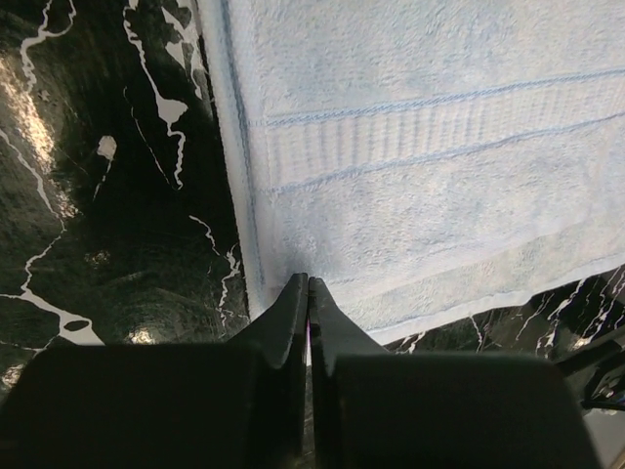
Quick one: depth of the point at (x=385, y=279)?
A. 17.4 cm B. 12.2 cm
A.
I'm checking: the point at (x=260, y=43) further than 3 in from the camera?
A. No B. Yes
B.
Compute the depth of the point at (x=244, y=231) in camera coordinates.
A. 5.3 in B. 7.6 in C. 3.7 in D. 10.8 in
A.
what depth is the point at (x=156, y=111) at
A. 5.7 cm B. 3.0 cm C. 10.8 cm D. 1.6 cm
C.
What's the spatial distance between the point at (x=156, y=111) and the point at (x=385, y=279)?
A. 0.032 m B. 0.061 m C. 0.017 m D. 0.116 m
D.
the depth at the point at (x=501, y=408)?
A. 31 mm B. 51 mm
A.
